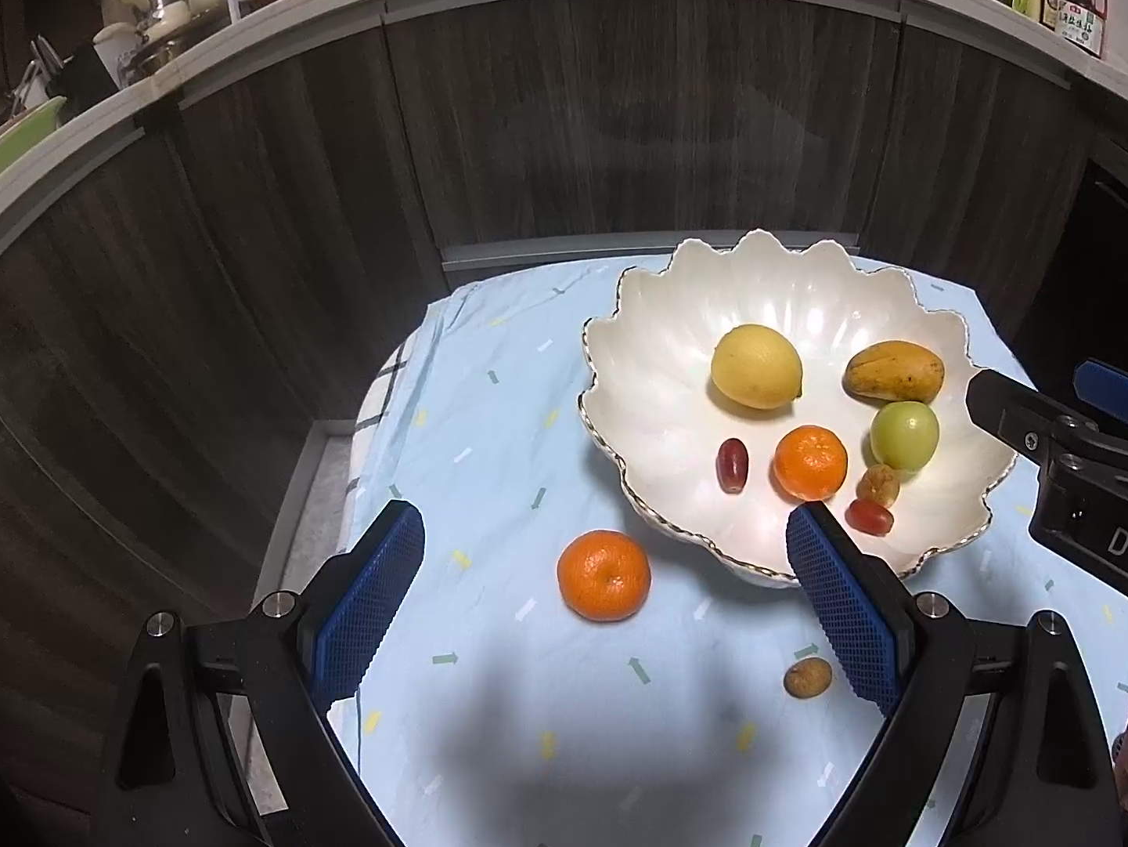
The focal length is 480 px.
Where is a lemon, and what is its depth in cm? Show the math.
Position in the image: (756, 365)
Endpoints: (756, 324), (756, 408)
Apparent span = 408 - 324 = 84 px
Actual span ≈ 5.4 cm
Depth = focal length * actual span / apparent span = 480 * 5.4 / 84 = 30.9 cm
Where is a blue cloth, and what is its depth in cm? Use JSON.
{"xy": [656, 732], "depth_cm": 18.8}
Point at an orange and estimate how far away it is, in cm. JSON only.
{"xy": [603, 566], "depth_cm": 22.1}
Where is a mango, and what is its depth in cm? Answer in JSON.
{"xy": [899, 372], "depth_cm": 29.0}
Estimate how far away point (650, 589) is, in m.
0.245
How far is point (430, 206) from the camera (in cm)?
55.6
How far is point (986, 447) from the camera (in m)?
0.232
